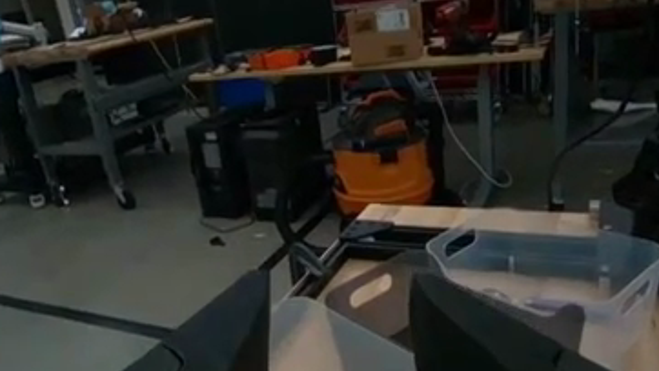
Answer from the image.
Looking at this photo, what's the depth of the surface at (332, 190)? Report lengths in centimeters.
The surface at (332, 190) lies at roughly 310.6 cm from the camera.
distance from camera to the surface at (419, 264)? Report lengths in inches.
From where the picture was taken, the surface at (419, 264) is about 24.4 in away.
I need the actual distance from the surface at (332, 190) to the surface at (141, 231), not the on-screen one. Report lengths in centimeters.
The 3D distance between the surface at (332, 190) and the surface at (141, 231) comes to 107.8 cm.
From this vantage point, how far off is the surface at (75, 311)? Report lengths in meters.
The z-distance from the camera to the surface at (75, 311) is 2.447 m.
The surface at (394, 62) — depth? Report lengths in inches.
The depth of the surface at (394, 62) is 109.4 in.
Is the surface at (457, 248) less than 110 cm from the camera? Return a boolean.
true
